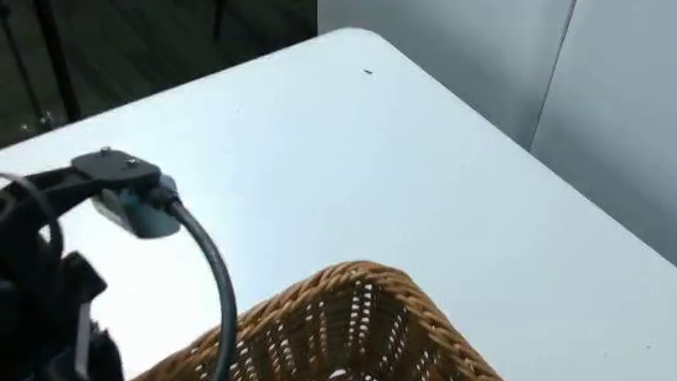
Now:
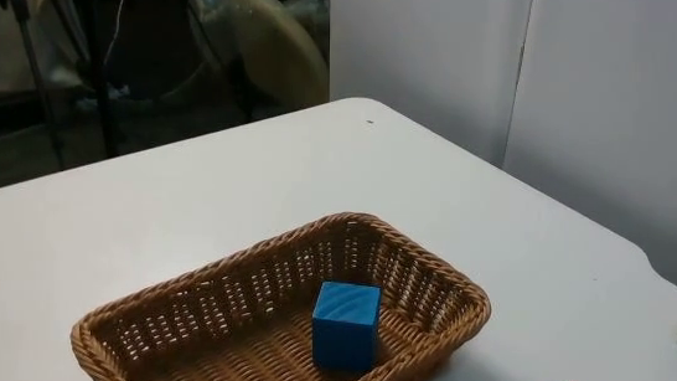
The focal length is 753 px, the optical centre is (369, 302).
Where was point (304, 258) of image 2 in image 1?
[280, 345]
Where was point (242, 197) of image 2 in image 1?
[202, 207]
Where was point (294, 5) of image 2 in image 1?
out of view
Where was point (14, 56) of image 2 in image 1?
out of view
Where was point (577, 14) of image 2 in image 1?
out of view
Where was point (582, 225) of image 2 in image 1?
[634, 253]
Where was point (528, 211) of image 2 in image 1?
[567, 229]
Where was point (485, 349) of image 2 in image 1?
out of view
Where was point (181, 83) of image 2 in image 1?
out of view
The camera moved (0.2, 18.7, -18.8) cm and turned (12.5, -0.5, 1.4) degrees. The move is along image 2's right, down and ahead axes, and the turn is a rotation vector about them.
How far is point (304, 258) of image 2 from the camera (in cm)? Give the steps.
In image 1: (280, 345)
Lens distortion: small
Corrected for the turn = (280, 345) rotated by (-12.5, 0.5, -1.4) degrees = (287, 517)
Parallax in y = 517 − 258 = 259 px
Pixels from centre = 517 − 302 = 215 px
Depth = (focal length × move down − pixels from centre × move ahead) ÷ parallax = (753 × 18.7 − 215 × (-18.8)) ÷ 259 = (14081.1 − (-4042)) ÷ 259 = 18123.1 ÷ 259 = 70.0 cm
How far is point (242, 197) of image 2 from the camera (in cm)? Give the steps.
In image 1: (202, 207)
Lens distortion: small
Corrected for the turn = (202, 207) rotated by (-12.5, 0.5, -1.4) degrees = (209, 376)
Parallax in y = 376 − 197 = 179 px
Pixels from centre = 376 − 302 = 74 px
Depth = (focal length × move down − pixels from centre × move ahead) ÷ parallax = (753 × 18.7 − 74 × (-18.8)) ÷ 179 = (14081.1 − (-1391.2)) ÷ 179 = 15472.3 ÷ 179 = 86.4 cm
